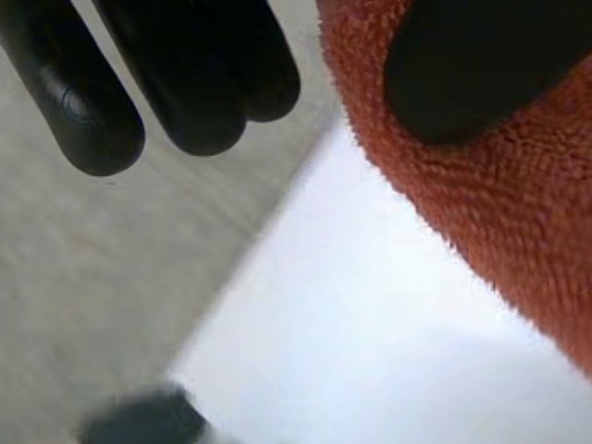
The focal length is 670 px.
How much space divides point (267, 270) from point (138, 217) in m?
0.142

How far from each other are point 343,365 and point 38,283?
33.8 cm

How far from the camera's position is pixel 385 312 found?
1.404 ft

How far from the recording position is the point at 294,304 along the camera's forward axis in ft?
1.780

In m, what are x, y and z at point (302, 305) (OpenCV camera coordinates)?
(0.005, 0.065, 0.529)

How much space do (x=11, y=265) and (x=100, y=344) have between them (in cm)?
11.5

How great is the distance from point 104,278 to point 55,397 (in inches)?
4.66

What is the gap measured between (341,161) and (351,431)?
12.77 inches

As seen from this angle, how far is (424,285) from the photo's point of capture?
1.358 feet

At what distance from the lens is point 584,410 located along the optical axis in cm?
27.8

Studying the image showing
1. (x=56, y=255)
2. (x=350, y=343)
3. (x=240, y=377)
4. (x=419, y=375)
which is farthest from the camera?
(x=56, y=255)

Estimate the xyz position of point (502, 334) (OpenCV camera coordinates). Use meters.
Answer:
(0.102, 0.055, 0.337)

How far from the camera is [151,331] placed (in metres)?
0.675

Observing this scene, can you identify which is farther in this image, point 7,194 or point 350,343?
point 7,194

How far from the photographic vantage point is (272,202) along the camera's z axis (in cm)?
72.5

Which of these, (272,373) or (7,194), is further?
(7,194)

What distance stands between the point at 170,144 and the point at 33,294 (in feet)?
0.639

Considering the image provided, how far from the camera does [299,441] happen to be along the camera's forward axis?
1.374 ft

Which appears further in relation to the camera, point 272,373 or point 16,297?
point 16,297

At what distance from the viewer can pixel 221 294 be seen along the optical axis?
0.698 m

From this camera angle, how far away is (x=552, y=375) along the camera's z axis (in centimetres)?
30.0

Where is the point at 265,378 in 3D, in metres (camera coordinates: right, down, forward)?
(-0.023, 0.115, 0.502)

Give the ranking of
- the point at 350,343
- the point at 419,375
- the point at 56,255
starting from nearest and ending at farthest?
the point at 419,375 < the point at 350,343 < the point at 56,255
